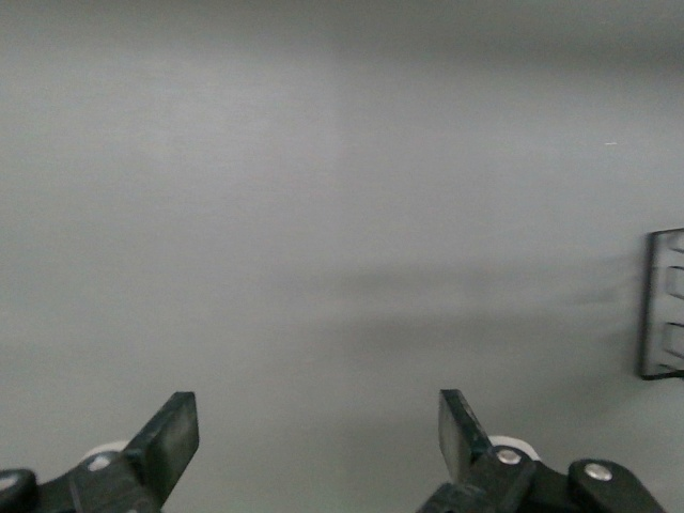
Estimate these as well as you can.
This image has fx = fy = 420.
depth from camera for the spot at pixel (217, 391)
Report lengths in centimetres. The camera is separated from the spot at pixel (217, 391) by 56.5 centimetres.
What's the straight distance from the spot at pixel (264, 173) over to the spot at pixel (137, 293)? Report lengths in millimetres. Measured point to point, the spot at pixel (264, 173) and the spot at pixel (137, 293) are 224 millimetres apart.
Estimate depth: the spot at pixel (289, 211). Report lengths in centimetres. The estimated depth of the spot at pixel (289, 211) from the camera is 52.7 centimetres.
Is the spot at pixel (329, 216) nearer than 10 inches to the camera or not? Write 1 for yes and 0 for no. 0
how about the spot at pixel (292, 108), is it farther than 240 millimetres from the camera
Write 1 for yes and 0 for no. 1
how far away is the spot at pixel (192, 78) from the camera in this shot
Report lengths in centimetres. The spot at pixel (192, 78) appears at a camera distance of 48.6 centimetres.
